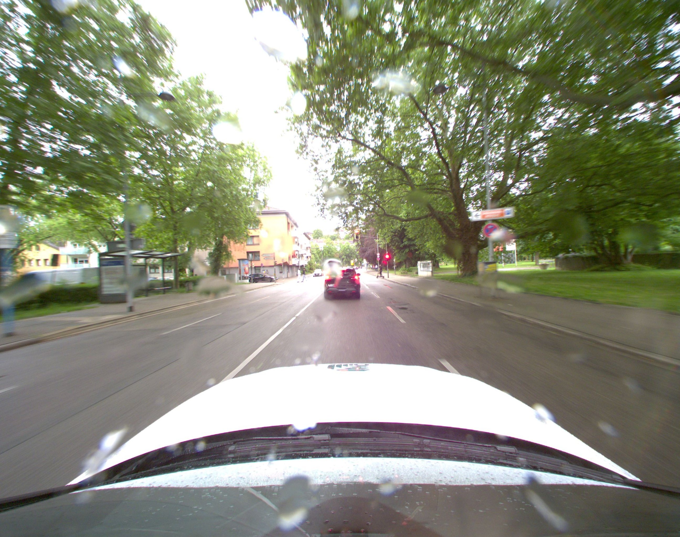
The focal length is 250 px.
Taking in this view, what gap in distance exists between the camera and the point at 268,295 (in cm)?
1608

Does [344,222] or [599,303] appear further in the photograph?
[344,222]

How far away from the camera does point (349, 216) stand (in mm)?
24114

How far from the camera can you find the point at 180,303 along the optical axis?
41.8 ft

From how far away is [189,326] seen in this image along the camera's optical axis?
7598 mm

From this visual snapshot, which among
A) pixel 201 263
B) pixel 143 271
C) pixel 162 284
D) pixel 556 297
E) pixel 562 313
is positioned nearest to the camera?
pixel 562 313

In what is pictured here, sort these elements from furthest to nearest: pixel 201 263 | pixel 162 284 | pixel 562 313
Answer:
pixel 201 263
pixel 162 284
pixel 562 313

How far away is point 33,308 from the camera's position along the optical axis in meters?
11.8

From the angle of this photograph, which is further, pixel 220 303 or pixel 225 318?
pixel 220 303

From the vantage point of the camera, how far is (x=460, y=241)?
20776mm

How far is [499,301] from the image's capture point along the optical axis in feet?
31.7

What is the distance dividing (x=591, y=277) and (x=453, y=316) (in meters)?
14.9

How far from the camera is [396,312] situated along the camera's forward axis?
28.0ft

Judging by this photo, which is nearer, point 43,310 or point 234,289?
point 43,310

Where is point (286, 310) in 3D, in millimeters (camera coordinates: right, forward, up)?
(-2195, 9602, -1602)

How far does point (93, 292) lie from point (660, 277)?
1232 inches

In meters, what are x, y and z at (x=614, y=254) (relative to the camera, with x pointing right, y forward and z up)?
(25.76, 24.30, 1.21)

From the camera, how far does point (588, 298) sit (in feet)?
27.8

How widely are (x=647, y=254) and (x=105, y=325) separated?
3634cm

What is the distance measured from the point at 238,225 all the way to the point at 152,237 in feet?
28.4

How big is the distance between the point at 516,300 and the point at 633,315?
3.50 m

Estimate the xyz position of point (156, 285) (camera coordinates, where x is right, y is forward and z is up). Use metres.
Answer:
(-14.55, 19.70, -1.39)

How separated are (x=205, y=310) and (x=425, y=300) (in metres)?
9.51
